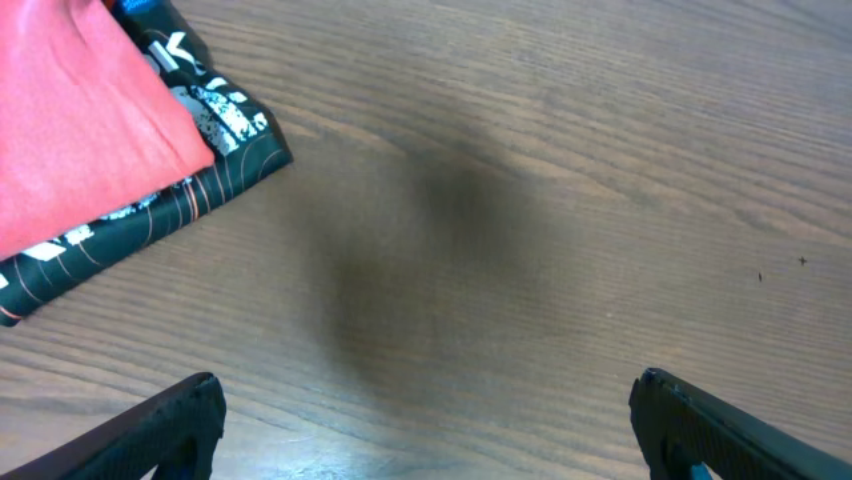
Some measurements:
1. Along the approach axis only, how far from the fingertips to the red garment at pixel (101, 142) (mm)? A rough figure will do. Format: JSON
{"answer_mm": 136}
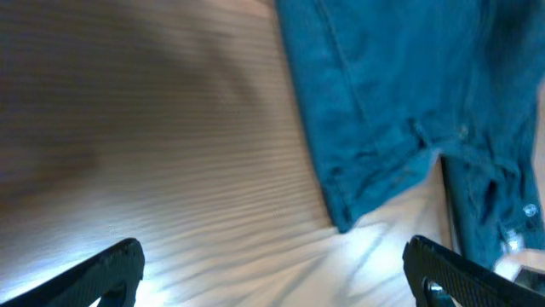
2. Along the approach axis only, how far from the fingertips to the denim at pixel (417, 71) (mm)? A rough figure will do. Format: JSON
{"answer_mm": 219}
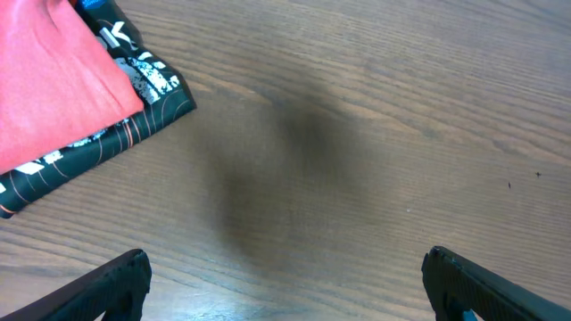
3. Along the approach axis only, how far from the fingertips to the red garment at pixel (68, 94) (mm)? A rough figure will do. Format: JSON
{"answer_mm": 136}
